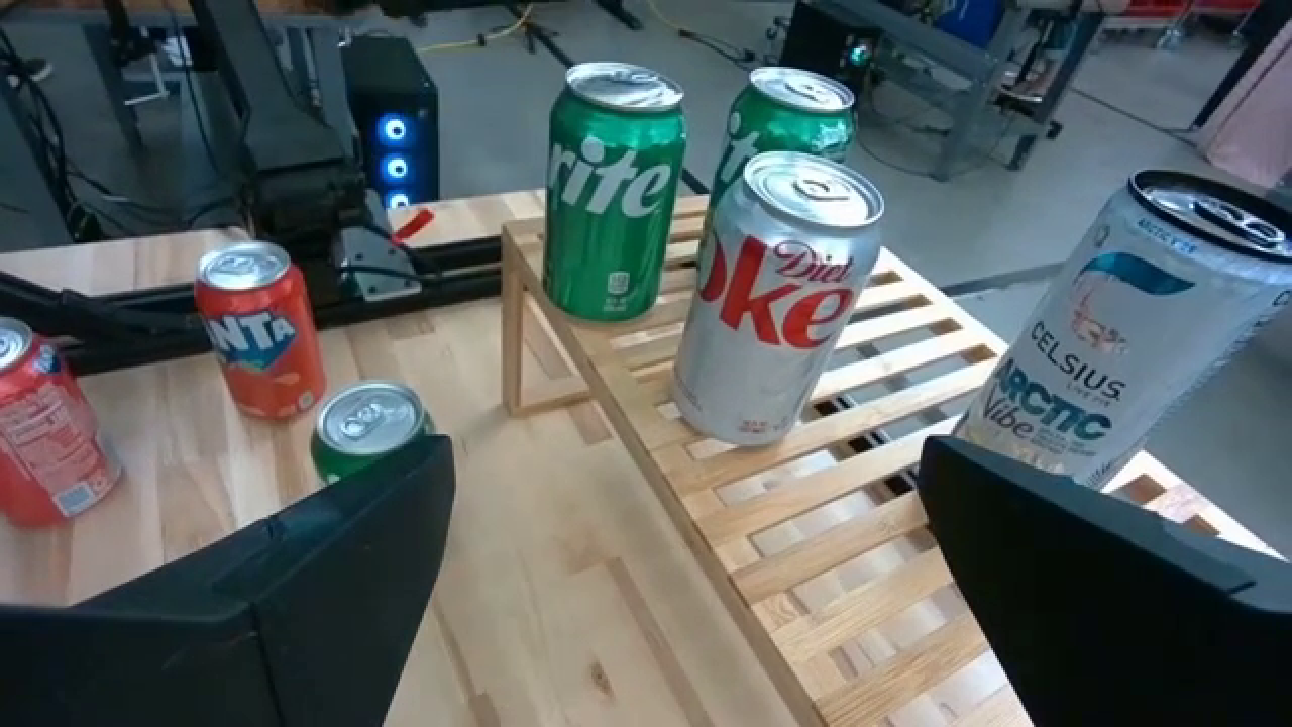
How wide must the gripper open to fit around the green can @ (x=616, y=154)?
=> 0.060 meters
The Diet Coke can @ (x=792, y=245) and the silver can @ (x=1167, y=289): distance?
=> 0.113 meters
how far is the green can @ (x=616, y=154) from the red can @ (x=253, y=299) in real life
=> 0.279 meters
What is the real-world size of the green can @ (x=616, y=154) at its longest?
=> 0.126 meters
how big is the Diet Coke can @ (x=792, y=245) lengthwise
=> 0.124 meters
How far is the Diet Coke can @ (x=792, y=245) from me, looking through this camera?
=> 0.232 meters
What's the actual width across the Diet Coke can @ (x=792, y=245)?
=> 0.060 meters
